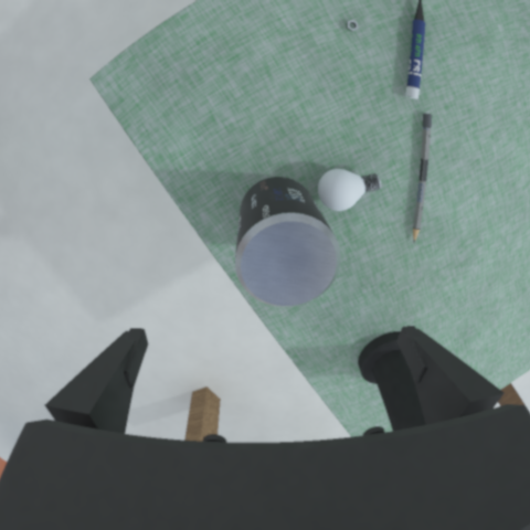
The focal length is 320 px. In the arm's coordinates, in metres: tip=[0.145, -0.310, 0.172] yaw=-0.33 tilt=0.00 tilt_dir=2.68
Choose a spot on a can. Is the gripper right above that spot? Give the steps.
Can: pixel (284, 244)
Where the gripper would land: (265, 226)
Gap right in the picture ≈ 0.013 m
Gap up in the picture ≈ -0.013 m
Picture right, in the arm's axes = (cos(yaw), sin(yaw)) = (cos(-0.33), sin(-0.33)) = (0.946, -0.324)
Picture up, in the arm's axes = (-sin(yaw), cos(yaw)) = (0.324, 0.946)
Move = gap right × picture right + gap up × picture up = 0.013 × (0.946, -0.324) + (-0.013) × (0.324, 0.946) = (0.008, -0.017) m
New position = tip + move = (0.145, -0.310) + (0.008, -0.017) = (0.153, -0.327) m
Distance to move = √(0.008² + (-0.017)²) = 0.019 m
Lined up (within 0.02 m)? 0.019 < 0.02, so yes
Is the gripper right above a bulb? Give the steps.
Bulb: pixel (345, 188)
Where the gripper would land: (265, 226)
Gap right in the picture ≈ 0.071 m
Gap up in the picture ≈ 0.008 m
Picture right, in the arm's axes = (cos(yaw), sin(yaw)) = (cos(-0.33), sin(-0.33)) = (0.946, -0.324)
Picture up, in the arm's axes = (-sin(yaw), cos(yaw)) = (0.324, 0.946)
Move = gap right × picture right + gap up × picture up = 0.071 × (0.946, -0.324) + 0.008 × (0.324, 0.946) = (0.070, -0.015) m
New position = tip + move = (0.145, -0.310) + (0.070, -0.015) = (0.215, -0.325) m
Distance to move = √(0.070² + (-0.015)²) = 0.072 m
Lined up (within 0.02 m)? 0.072 ≥ 0.02, so no
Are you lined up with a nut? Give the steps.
Nut: pixel (354, 23)
Where the gripper would land: (265, 226)
Gap right in the picture ≈ 0.082 m
Gap up in the picture ≈ 0.160 m
Picture right, in the arm's axes = (cos(yaw), sin(yaw)) = (cos(-0.33), sin(-0.33)) = (0.946, -0.324)
Picture up, in the arm's axes = (-sin(yaw), cos(yaw)) = (0.324, 0.946)
Move = gap right × picture right + gap up × picture up = 0.082 × (0.946, -0.324) + 0.160 × (0.324, 0.946) = (0.129, 0.125) m
New position = tip + move = (0.145, -0.310) + (0.129, 0.125) = (0.274, -0.185) m
Distance to move = √(0.129² + 0.125²) = 0.180 m
Lined up (within 0.02 m)? 0.180 ≥ 0.02, so no
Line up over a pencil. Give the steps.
Pencil: pixel (422, 173)
Where the gripper would land: (265, 226)
Gap right in the picture ≈ 0.164 m
Gap up in the picture ≈ 0.021 m
Picture right, in the arm's axes = (cos(yaw), sin(yaw)) = (cos(-0.33), sin(-0.33)) = (0.946, -0.324)
Picture up, in the arm's axes = (-sin(yaw), cos(yaw)) = (0.324, 0.946)
Move = gap right × picture right + gap up × picture up = 0.164 × (0.946, -0.324) + 0.021 × (0.324, 0.946) = (0.162, -0.033) m
New position = tip + move = (0.145, -0.310) + (0.162, -0.033) = (0.307, -0.343) m
Distance to move = √(0.162² + (-0.033)²) = 0.165 m
Lined up to begin with (within 0.02 m)? 0.165 ≥ 0.02, so no
